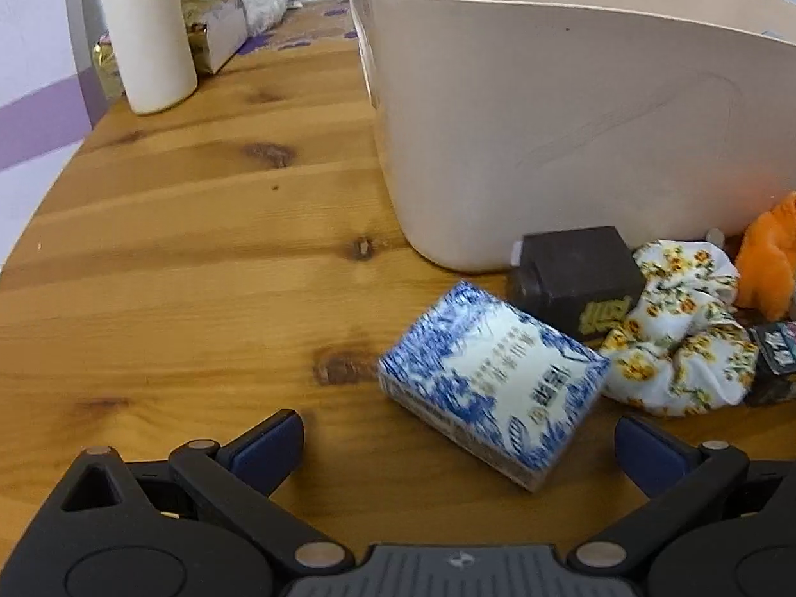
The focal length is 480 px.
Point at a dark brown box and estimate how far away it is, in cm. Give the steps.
Position in the image: (577, 277)
Endpoints: (520, 242), (635, 306)
Size in the image = sqrt((635 - 520)**2 + (306 - 242)**2) = 132 px
Actual size ~ 4.8 cm
Depth = focal length * actual size / size in the image = 480 * 4.8 / 132 = 17.5 cm
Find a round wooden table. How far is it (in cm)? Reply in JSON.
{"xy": [172, 266], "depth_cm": 20.2}
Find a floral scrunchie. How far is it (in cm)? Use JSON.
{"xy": [684, 331], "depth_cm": 15.9}
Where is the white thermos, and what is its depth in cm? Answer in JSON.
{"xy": [143, 23], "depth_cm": 25.2}
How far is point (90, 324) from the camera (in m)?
0.176
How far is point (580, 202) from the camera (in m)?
0.169
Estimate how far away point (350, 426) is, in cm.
15.7
